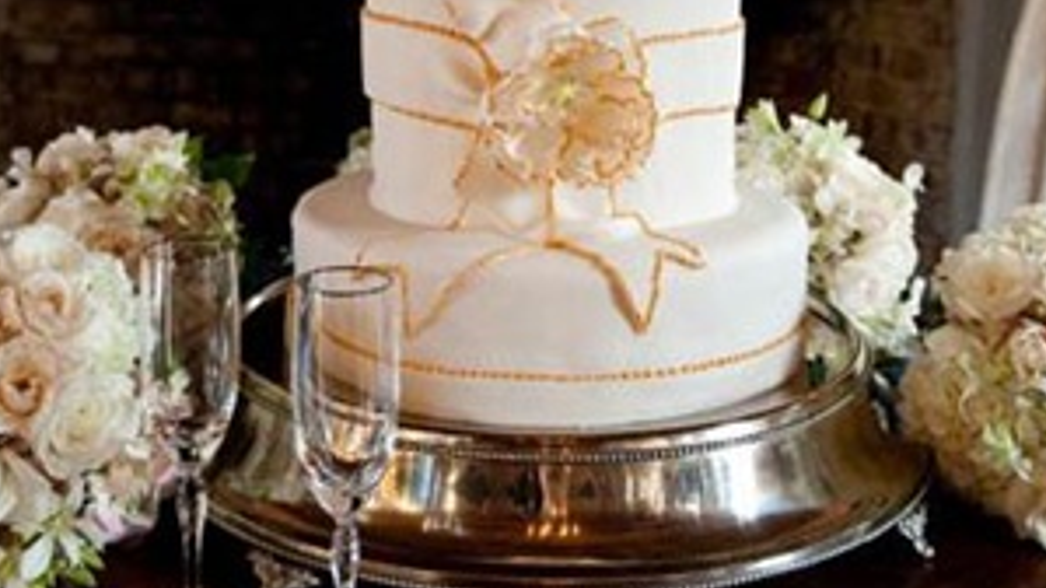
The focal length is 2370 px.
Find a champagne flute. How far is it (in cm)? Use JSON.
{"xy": [344, 467], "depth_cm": 122.3}
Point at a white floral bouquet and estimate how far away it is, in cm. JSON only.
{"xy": [844, 218], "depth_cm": 157.9}
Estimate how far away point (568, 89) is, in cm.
132.6
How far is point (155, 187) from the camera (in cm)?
156.3
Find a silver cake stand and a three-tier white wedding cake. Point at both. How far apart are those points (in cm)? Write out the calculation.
Silver cake stand: at (596, 491), depth ~ 129.7 cm
Three-tier white wedding cake: at (561, 134), depth ~ 132.9 cm
Offset in the image plane ~ 19.5 cm
Depth offset = 132.9 - 129.7 = 3.2 cm
Total distance = sqrt(offset in the image plane**2 + depth offset**2) = sqrt(19.5**2 + 3.2**2) = 19.8 cm
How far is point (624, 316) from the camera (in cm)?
133.0
